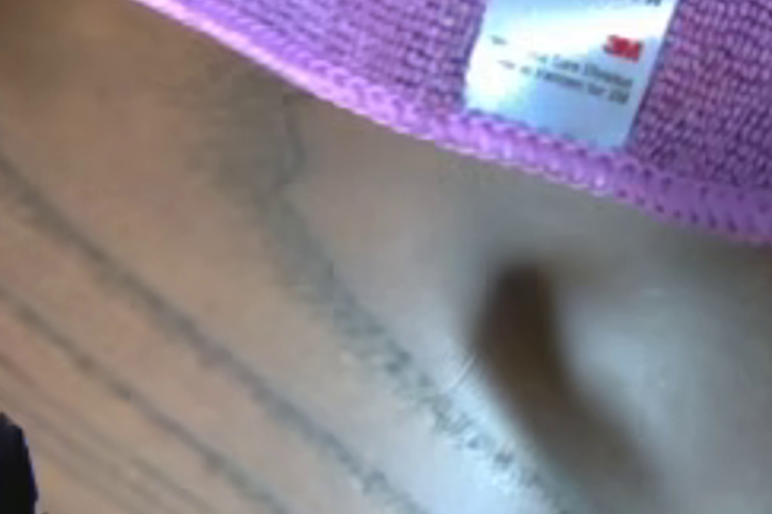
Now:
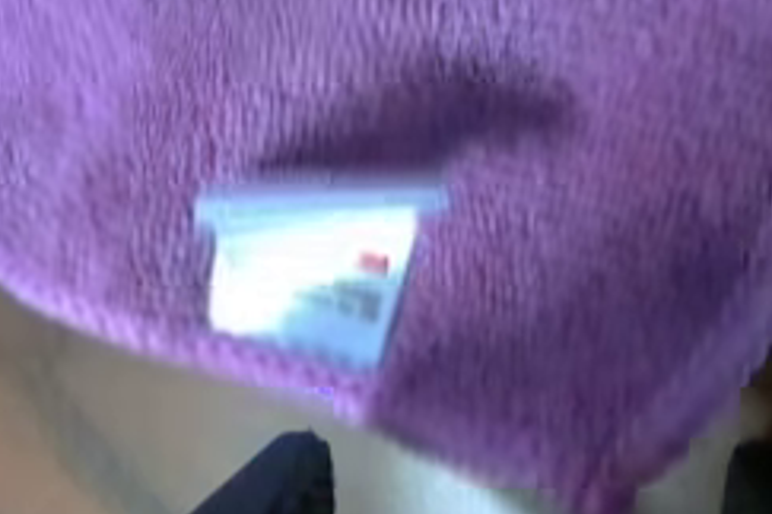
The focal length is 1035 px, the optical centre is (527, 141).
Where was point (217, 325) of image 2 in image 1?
[470, 102]
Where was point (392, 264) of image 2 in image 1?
[644, 48]
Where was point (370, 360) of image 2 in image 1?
[618, 136]
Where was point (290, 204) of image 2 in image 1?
out of view
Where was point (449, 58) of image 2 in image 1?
out of view
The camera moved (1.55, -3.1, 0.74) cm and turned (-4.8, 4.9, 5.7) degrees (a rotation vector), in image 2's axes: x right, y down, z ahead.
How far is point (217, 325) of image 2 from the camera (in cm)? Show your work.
Match in image 1: (470, 102)
Lens distortion: small
Corrected for the turn = (470, 102) rotated by (4.8, -4.9, -5.7) degrees = (372, 24)
Parallax in y = 24 − 325 = -301 px
Pixels from centre = 24 − 141 = -117 px
Depth = (focal length × move down − pixels from centre × move ahead) ÷ parallax = (1035 × (-3.1) − (-117) × 0.74) ÷ (-301) = (-3208.5 − (-86.58)) ÷ (-301) = -3121.92 ÷ (-301) = 10.4 cm
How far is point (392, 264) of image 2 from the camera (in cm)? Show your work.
Match in image 1: (644, 48)
Lens distortion: small
Corrected for the turn = (644, 48) rotated by (4.8, -4.9, -5.7) degrees = (542, -46)
Parallax in y = -46 − 264 = -310 px
Pixels from centre = -46 − 141 = -187 px
Depth = (focal length × move down − pixels from centre × move ahead) ÷ parallax = (1035 × (-3.1) − (-187) × 0.74) ÷ (-310) = (-3208.5 − (-138.38)) ÷ (-310) = -3070.12 ÷ (-310) = 9.9 cm
